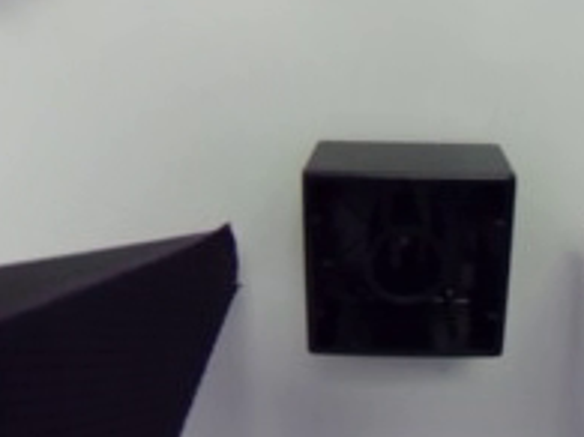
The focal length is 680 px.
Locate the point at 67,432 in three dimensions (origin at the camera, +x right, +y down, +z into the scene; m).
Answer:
(-0.027, 0.026, 0.074)

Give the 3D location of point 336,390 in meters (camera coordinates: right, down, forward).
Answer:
(0.008, 0.037, 0.140)

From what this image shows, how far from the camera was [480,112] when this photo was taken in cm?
11.4

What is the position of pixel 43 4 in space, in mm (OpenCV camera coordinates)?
(-49, -38, 121)

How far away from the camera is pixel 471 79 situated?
113mm

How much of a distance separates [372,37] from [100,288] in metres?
0.064

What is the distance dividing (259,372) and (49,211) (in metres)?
0.054

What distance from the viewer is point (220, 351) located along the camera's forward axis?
14.1cm

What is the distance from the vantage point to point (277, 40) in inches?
4.55

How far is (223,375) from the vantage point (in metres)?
0.144

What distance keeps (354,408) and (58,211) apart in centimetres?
7.3

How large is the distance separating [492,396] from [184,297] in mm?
70

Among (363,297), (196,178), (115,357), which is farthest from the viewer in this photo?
(196,178)

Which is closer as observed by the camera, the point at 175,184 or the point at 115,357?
the point at 115,357

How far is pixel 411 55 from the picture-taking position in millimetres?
113

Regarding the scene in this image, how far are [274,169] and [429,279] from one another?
0.037m

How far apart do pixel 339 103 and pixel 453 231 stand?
33mm

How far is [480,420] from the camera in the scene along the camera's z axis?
0.454 ft

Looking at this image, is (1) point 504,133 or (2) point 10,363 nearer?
(2) point 10,363

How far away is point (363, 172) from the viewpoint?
9.9 cm

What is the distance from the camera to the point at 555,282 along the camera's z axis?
0.124m

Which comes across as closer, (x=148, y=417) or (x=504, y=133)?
(x=148, y=417)

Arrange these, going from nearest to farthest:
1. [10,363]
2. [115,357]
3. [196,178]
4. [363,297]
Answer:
[10,363] < [115,357] < [363,297] < [196,178]
